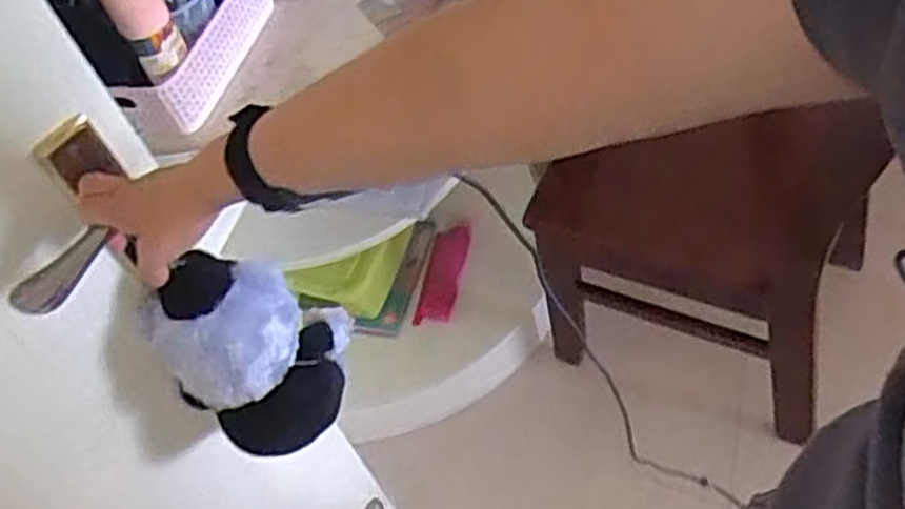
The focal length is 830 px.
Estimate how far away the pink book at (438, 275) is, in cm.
156.4
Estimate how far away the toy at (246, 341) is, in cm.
78.1
